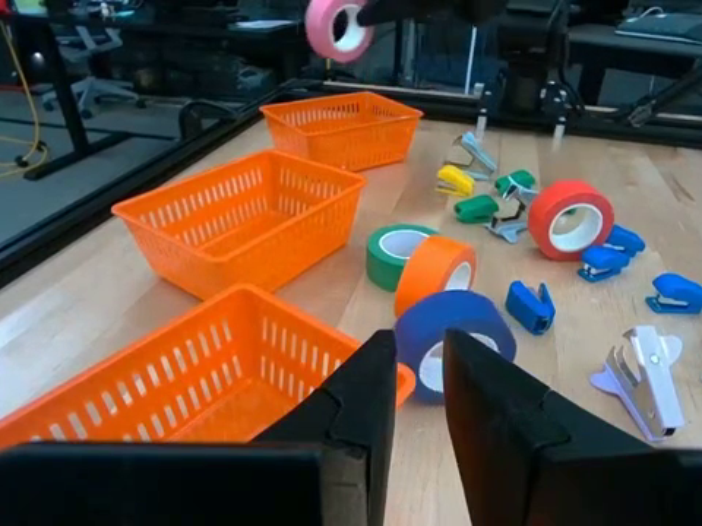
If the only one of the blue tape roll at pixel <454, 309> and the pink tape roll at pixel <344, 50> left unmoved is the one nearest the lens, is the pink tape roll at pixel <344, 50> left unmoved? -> no
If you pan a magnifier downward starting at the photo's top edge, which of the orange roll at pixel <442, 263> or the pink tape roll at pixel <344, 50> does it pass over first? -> the pink tape roll
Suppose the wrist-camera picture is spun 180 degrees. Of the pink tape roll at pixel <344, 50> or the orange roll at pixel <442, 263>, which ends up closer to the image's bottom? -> the pink tape roll
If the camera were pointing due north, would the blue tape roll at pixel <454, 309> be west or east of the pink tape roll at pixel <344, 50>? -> east
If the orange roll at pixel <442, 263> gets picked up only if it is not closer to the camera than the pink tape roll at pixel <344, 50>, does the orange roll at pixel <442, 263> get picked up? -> no
